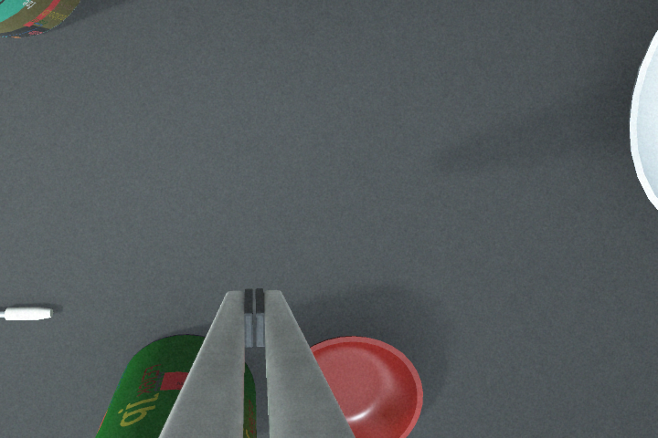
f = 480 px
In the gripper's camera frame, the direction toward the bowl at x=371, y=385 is down.
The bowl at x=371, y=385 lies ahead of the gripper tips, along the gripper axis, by 9.2 cm.
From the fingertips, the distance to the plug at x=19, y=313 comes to 15.7 cm.
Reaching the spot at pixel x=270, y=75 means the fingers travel 0.9 cm right, 6.7 cm up and 9.8 cm forward.
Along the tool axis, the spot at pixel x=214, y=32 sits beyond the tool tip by 9.8 cm.
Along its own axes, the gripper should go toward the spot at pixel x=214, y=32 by 1.6 cm left and 8.5 cm up.
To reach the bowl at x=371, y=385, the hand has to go right.
